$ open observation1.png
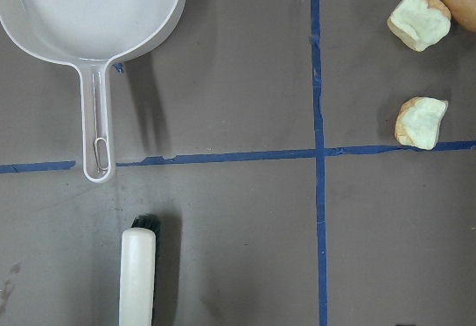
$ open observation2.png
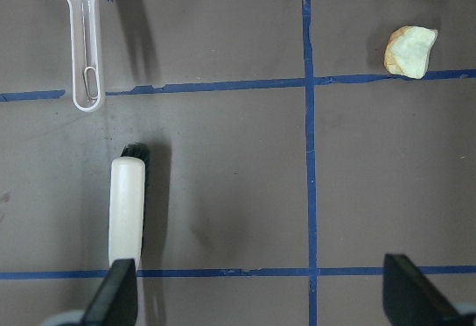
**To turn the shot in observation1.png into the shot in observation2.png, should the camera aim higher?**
no

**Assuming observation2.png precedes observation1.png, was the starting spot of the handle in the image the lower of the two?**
no

